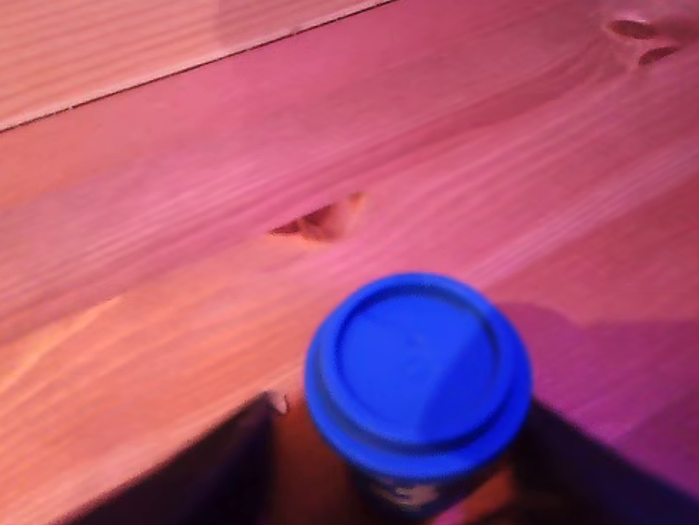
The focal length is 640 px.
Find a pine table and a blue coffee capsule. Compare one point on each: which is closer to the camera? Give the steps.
Pine table: at (642, 160), depth ≈ 18.4 cm
Blue coffee capsule: at (415, 381), depth ≈ 9.6 cm
Compare the depths: 9.6 < 18.4
Answer: blue coffee capsule
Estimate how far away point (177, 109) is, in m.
0.202
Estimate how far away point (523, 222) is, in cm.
17.0
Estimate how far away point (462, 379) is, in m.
0.096
